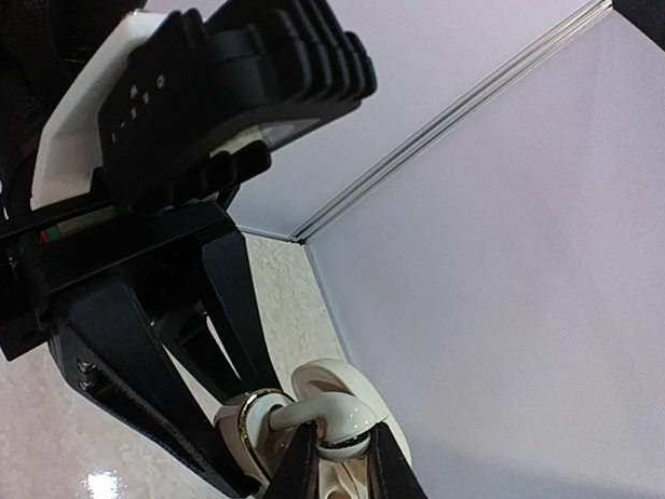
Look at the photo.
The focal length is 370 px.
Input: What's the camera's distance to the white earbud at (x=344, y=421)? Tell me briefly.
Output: Measured from the camera, the white earbud at (x=344, y=421) is 8.4 cm away.
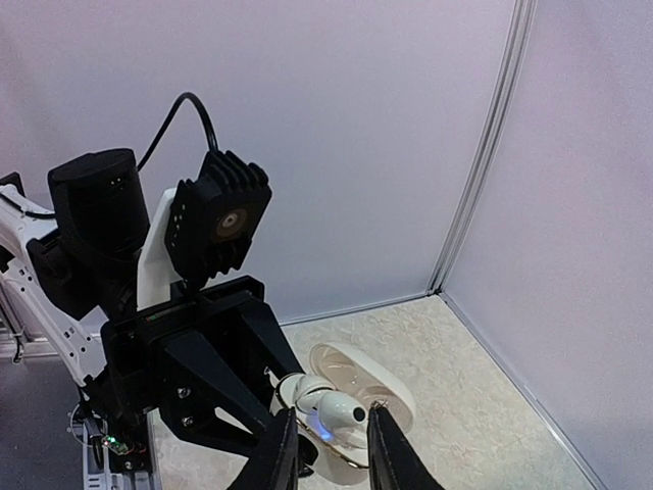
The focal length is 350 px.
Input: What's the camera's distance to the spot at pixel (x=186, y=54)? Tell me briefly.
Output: Measured from the camera, the spot at pixel (x=186, y=54) is 41.1 cm away.
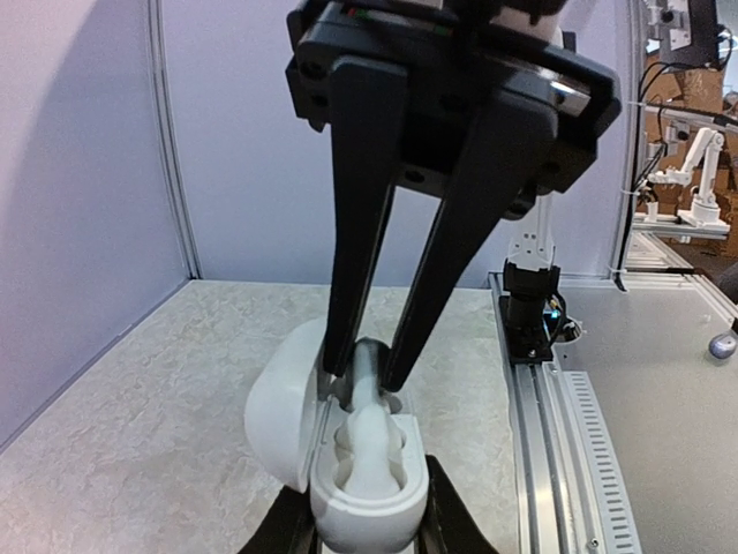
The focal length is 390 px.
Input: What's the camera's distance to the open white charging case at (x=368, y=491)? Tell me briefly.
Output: Measured from the camera, the open white charging case at (x=368, y=491) is 6.5 cm away.
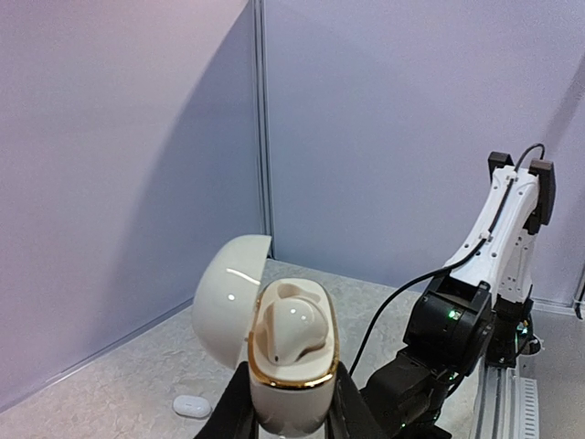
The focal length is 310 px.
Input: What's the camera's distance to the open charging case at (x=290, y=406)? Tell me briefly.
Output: Measured from the camera, the open charging case at (x=290, y=406) is 6.2 cm away.
